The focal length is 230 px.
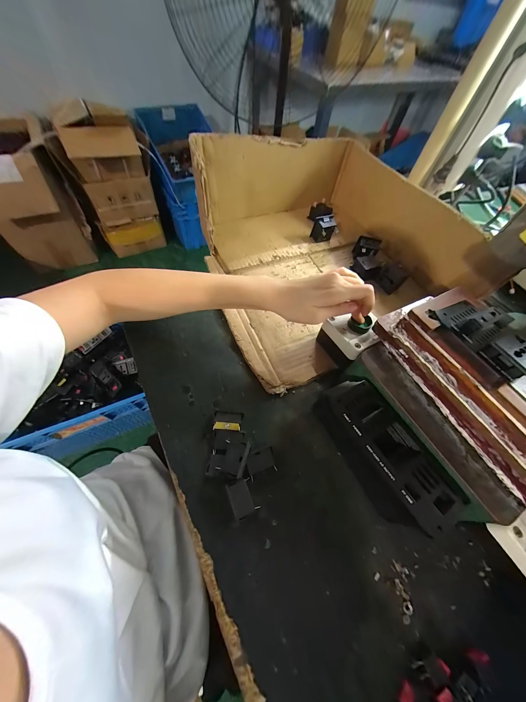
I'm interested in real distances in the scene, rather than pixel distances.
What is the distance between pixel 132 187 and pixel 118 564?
1.358 metres

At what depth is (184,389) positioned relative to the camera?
303 millimetres

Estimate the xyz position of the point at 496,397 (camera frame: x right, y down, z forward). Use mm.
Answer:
(212, 42, 212)

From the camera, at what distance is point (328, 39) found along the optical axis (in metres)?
1.071

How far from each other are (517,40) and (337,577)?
2.273ft

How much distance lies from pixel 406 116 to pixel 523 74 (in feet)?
7.642

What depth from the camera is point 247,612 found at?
20.6 cm

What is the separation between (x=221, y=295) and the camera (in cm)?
28.6

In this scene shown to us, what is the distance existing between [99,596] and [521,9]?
2.486 feet

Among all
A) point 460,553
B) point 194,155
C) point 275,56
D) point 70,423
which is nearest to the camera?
point 460,553

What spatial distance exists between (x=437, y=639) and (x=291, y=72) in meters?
1.528

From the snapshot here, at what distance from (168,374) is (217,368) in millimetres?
64

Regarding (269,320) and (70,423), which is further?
(70,423)

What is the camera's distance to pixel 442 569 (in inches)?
9.20

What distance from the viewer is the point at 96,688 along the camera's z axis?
0.150 m

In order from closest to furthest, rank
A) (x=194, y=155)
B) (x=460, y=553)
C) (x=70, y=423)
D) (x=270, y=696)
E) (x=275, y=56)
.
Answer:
1. (x=270, y=696)
2. (x=460, y=553)
3. (x=194, y=155)
4. (x=70, y=423)
5. (x=275, y=56)

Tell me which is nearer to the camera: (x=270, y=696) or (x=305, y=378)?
(x=270, y=696)

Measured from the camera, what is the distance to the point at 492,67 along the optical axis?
0.338m

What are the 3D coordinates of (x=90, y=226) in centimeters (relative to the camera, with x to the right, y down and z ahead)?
(-83.7, -60.5, 113.1)

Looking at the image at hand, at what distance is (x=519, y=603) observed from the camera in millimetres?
223

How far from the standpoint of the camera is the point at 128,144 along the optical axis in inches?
34.51

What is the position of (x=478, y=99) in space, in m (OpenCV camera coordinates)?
(0.334, -0.389, 0.360)

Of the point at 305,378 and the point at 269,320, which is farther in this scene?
the point at 269,320
